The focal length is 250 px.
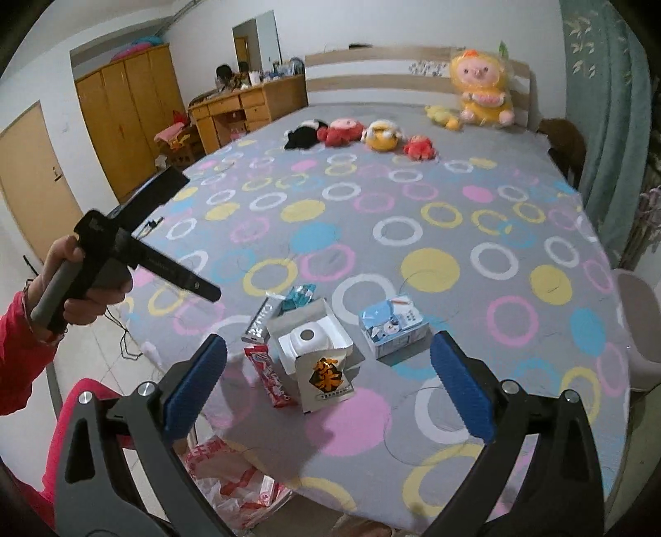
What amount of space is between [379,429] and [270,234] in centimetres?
46.8

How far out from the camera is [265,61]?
3019 mm

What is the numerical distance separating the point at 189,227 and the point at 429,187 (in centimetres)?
70.9

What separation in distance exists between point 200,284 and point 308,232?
1.196 feet

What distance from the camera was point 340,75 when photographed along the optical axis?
1620 millimetres

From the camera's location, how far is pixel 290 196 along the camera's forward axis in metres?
0.711

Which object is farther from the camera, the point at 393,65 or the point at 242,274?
the point at 393,65

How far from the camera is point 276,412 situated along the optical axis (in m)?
0.291

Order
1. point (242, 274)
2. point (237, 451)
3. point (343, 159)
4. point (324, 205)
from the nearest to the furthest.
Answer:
1. point (237, 451)
2. point (242, 274)
3. point (324, 205)
4. point (343, 159)

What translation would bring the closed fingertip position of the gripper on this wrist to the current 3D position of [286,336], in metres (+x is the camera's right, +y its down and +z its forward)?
(-0.069, 0.071, 0.242)

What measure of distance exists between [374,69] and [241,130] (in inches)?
54.25

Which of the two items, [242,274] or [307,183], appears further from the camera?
[307,183]

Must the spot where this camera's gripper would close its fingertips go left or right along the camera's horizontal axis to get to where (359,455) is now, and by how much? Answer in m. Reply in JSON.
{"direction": "right", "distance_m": 0.033}

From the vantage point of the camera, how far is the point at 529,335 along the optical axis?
304 millimetres

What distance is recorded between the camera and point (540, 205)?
0.537 metres

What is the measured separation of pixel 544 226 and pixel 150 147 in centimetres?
395.7

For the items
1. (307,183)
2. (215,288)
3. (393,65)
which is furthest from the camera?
(393,65)

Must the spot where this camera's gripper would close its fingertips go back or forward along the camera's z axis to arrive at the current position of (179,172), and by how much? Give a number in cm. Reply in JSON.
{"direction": "forward", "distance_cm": 7.6}

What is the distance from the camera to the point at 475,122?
1131 millimetres

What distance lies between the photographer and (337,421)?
276mm

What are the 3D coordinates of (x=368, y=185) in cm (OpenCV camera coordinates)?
(10.9, -22.9, 70.0)

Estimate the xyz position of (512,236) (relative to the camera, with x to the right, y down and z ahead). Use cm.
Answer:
(41.4, -6.4, 46.9)

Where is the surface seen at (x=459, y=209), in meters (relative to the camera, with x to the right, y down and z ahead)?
(0.320, -0.139, 0.566)

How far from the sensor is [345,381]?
0.314 meters

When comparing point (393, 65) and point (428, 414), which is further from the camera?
point (393, 65)

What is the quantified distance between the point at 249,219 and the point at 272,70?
2.028 metres

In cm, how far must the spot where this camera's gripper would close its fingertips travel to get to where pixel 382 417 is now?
21.9
